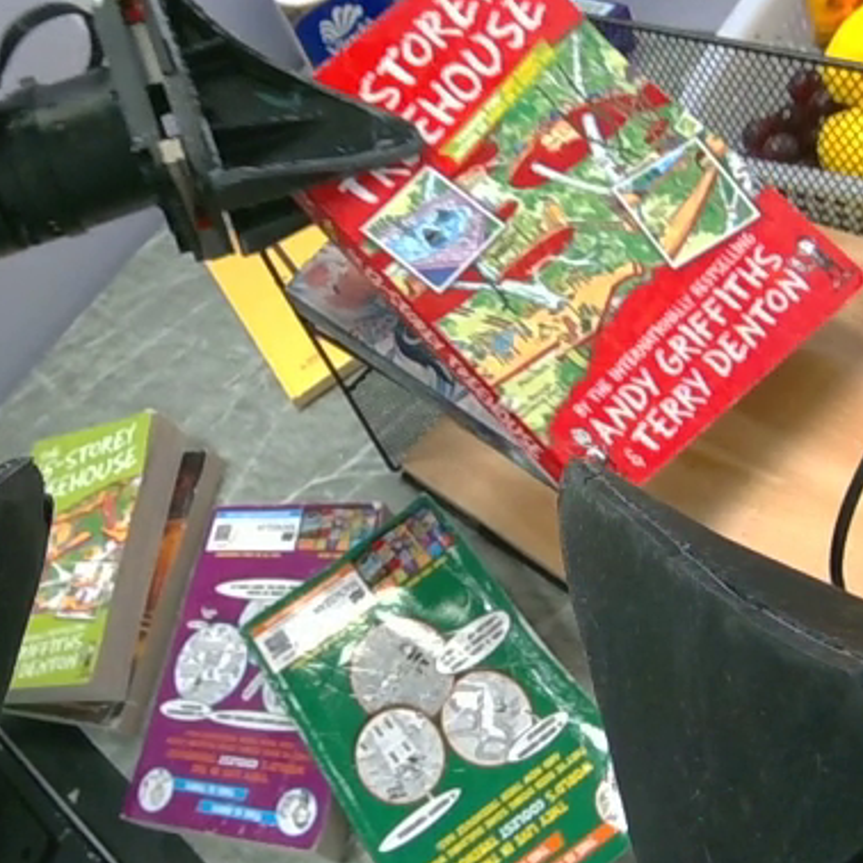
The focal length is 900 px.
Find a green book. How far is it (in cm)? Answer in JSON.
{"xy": [457, 743], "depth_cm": 44.0}
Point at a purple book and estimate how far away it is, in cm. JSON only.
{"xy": [229, 770], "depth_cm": 49.1}
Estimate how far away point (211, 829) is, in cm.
47.5
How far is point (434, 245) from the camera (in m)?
0.34
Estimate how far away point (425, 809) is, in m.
0.43
